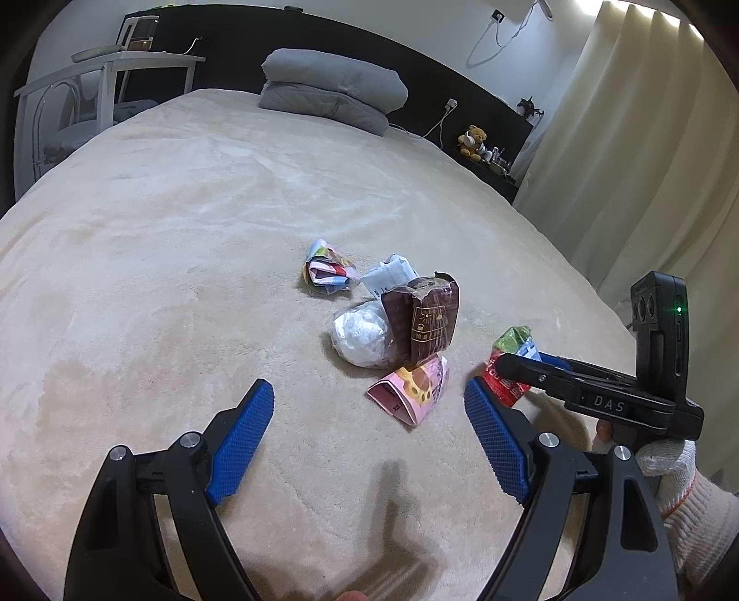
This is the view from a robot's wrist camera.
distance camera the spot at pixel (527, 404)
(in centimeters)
23 centimetres
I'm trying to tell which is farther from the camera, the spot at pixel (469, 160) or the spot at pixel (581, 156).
The spot at pixel (469, 160)
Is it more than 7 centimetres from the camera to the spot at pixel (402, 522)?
Yes
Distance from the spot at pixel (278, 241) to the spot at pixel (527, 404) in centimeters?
29 centimetres
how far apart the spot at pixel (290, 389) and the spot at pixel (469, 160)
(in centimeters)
202 centimetres
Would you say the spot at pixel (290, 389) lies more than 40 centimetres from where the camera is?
No
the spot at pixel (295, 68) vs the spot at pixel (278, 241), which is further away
The spot at pixel (295, 68)
